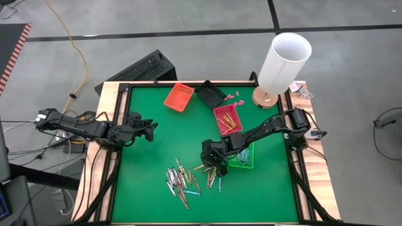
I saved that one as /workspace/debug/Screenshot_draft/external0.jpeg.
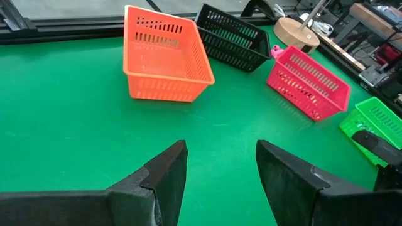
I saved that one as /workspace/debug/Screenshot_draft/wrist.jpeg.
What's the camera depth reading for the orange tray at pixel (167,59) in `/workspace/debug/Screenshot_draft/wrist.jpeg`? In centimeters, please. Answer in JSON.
{"answer_cm": 35.3}
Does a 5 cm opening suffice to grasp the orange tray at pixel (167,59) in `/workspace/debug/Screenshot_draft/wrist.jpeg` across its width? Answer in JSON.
{"answer": false}
